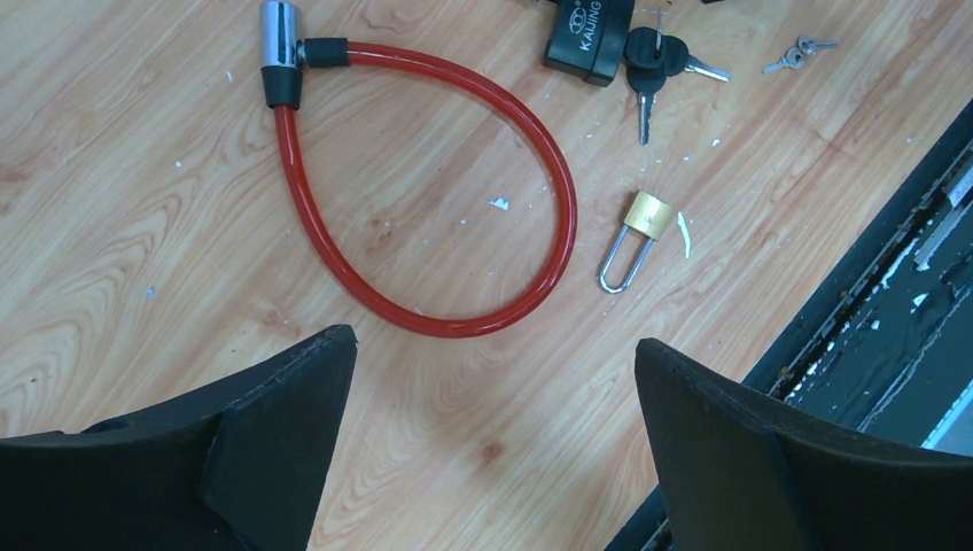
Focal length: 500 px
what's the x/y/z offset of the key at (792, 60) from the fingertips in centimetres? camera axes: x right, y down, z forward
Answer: (22.2, -18.3, 21.6)
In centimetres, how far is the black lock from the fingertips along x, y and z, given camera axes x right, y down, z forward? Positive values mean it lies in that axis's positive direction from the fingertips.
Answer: (5.9, -17.0, 16.9)
